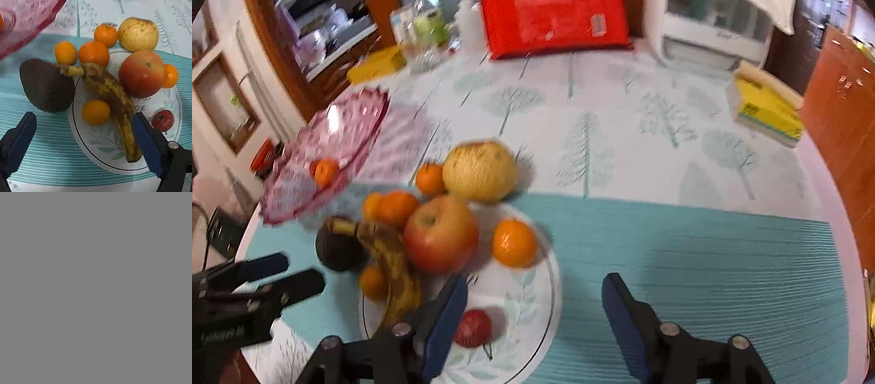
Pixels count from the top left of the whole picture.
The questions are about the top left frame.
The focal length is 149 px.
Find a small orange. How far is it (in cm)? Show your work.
Pixel: (95, 112)
Opposite edges: (81, 111), (111, 113)
Size in pixels = √((111 − 81)² + (113 − 111)²) = 30 px
Real size ≈ 3.7 cm
Depth = focal length × real size / size in pixels = 149 × 3.7 / 30 = 18.4 cm
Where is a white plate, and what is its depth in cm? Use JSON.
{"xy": [107, 163], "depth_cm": 17.2}
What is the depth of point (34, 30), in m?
0.159
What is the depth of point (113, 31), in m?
0.227
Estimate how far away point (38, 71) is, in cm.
15.4
